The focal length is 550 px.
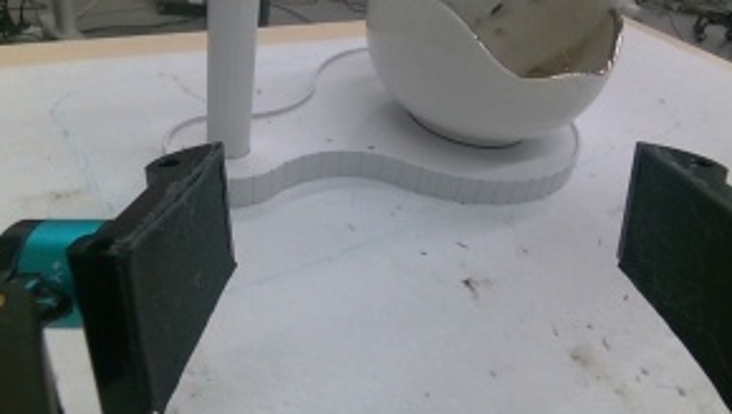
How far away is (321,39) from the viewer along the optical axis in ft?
1.431

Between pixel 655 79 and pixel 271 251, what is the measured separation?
43.4 cm

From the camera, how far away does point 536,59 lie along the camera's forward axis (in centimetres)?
29.7

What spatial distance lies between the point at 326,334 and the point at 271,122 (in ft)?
0.427

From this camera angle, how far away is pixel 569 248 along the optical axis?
0.270 metres

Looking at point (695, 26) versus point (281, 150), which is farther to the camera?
point (695, 26)

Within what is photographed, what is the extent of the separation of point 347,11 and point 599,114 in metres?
2.126

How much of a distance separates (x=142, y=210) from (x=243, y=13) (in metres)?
0.161

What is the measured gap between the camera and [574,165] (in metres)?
0.322

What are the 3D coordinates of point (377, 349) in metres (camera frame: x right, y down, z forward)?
(0.004, 0.051, 0.202)

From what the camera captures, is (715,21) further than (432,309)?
Yes

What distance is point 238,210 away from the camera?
0.249 meters

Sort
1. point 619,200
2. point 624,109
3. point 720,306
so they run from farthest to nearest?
point 624,109
point 619,200
point 720,306

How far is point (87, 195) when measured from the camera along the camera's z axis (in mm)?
239

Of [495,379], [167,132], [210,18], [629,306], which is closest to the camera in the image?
[495,379]

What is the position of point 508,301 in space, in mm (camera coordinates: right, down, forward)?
(60, 40, 233)

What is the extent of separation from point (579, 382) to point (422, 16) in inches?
6.63

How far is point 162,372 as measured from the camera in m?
0.079

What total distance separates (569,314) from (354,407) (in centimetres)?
10.5

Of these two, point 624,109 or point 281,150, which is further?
point 624,109

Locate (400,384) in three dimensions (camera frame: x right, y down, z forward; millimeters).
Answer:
(12, 61, 192)

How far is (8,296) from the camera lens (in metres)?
0.068

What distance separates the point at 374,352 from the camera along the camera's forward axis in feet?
0.661
